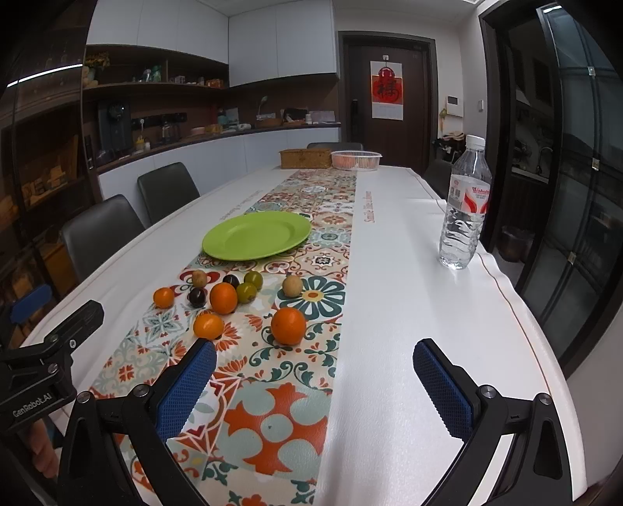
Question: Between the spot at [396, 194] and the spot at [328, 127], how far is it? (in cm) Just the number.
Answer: 150.4

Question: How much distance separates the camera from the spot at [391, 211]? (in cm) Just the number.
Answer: 59.4

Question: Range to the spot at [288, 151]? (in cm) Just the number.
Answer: 112.9

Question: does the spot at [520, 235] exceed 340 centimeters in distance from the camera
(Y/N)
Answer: N

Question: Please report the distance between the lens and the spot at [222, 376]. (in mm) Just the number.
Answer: 217

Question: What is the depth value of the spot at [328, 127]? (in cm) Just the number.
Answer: 184.9

